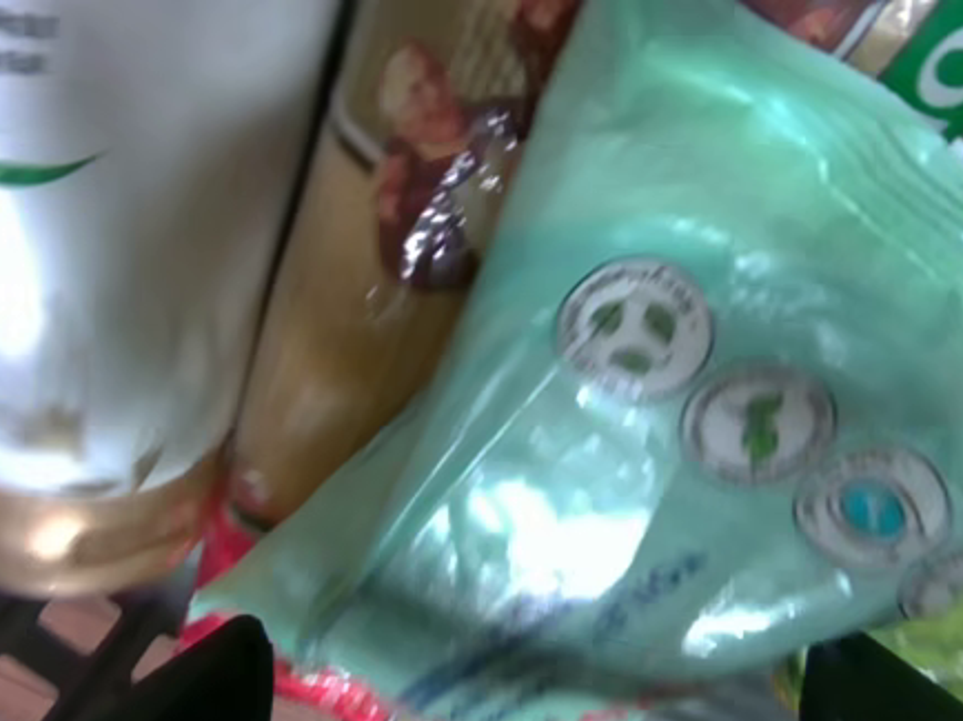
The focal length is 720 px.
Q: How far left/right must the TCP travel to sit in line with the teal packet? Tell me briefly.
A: Probably 0.027 m to the right.
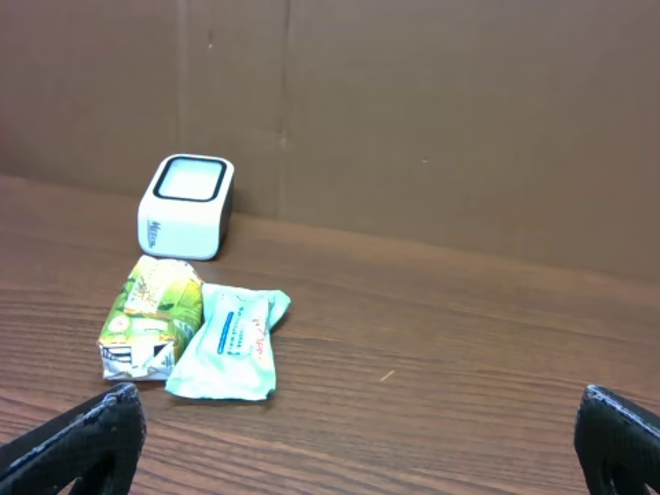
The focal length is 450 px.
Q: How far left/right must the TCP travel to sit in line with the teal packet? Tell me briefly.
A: Probably 0.098 m to the left.
